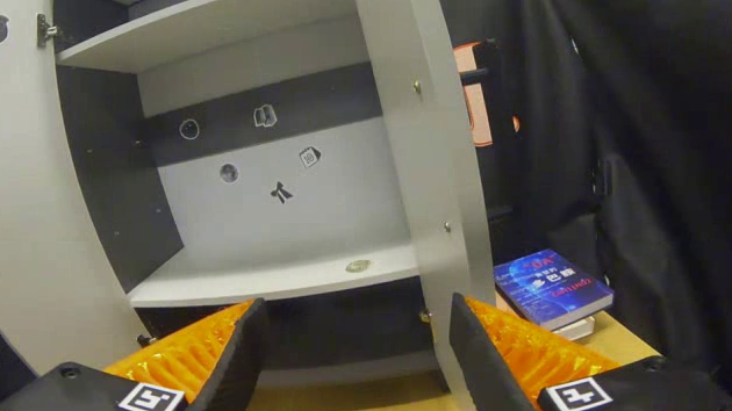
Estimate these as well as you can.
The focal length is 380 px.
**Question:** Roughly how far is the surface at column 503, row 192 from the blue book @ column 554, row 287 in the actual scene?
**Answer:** 16.9 in.

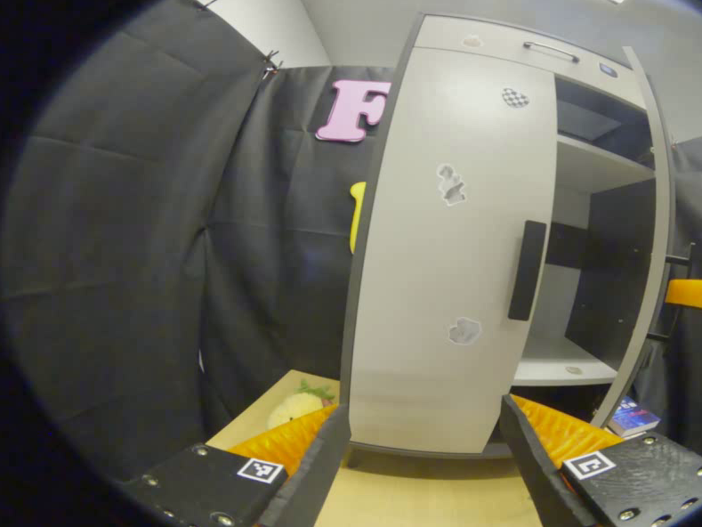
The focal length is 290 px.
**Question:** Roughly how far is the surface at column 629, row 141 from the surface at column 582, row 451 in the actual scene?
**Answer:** 26.6 in.

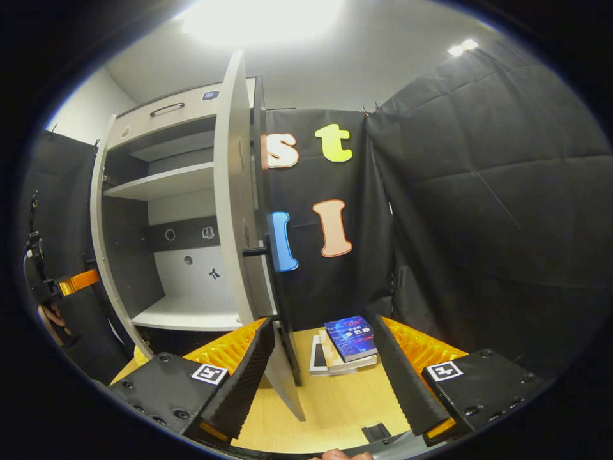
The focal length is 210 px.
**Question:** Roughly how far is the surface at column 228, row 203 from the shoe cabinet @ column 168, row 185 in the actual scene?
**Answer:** 18.1 in.

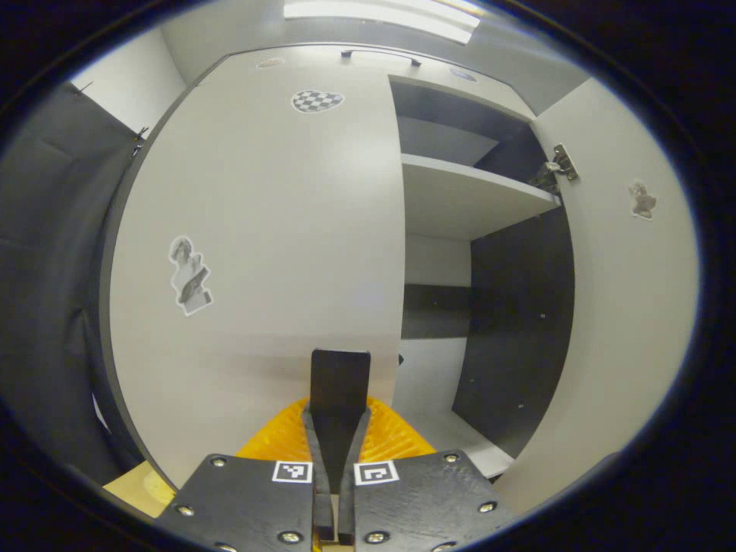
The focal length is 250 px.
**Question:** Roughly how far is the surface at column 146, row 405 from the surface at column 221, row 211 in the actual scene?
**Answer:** 8.2 in.

